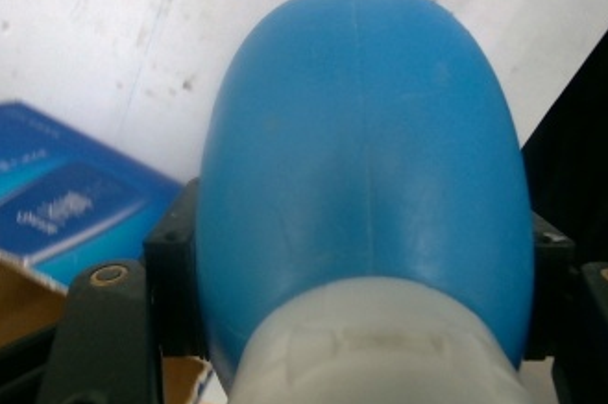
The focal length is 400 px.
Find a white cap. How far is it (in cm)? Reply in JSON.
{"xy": [372, 342], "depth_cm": 5.1}
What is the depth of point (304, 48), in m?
0.076
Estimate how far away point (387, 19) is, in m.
0.077
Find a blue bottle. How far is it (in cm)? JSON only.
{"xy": [363, 235], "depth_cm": 6.5}
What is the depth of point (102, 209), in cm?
26.4
